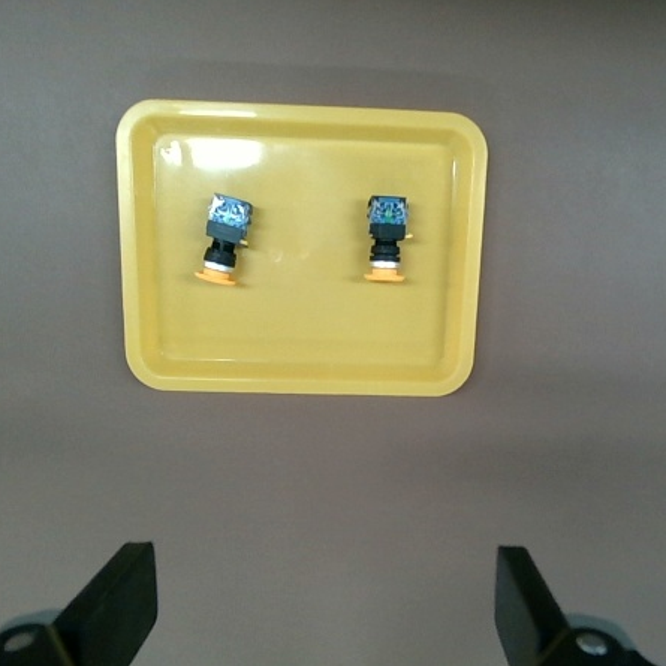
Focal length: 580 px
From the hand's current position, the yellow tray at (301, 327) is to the left.
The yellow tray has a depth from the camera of 58.2 centimeters.
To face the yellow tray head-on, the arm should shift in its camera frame up.
